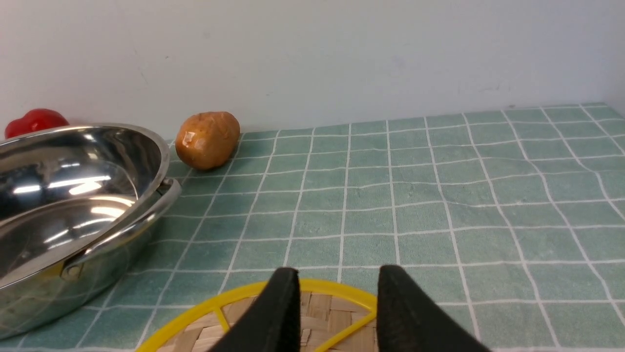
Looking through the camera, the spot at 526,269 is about thirty-three centimetres away.
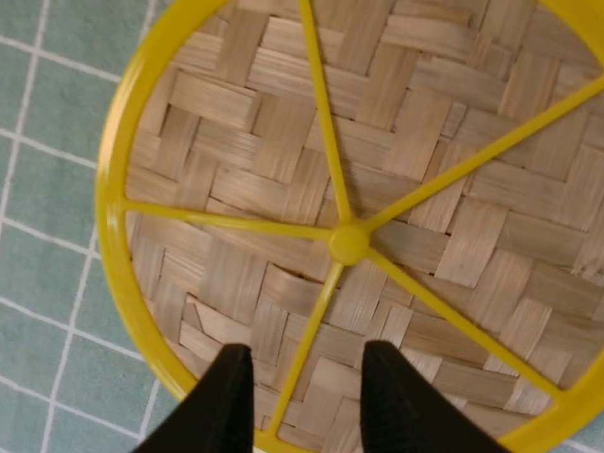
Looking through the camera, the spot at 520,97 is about nineteen centimetres away.
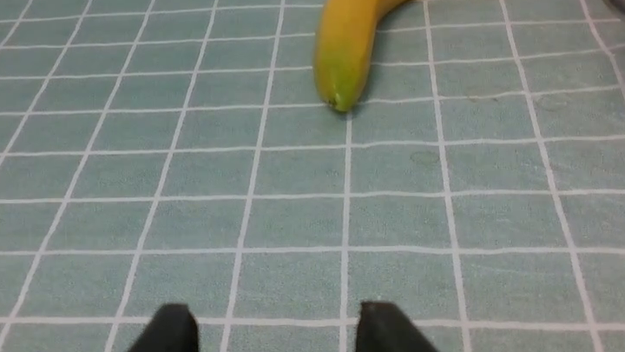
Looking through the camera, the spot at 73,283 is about thirty-four centimetres away.
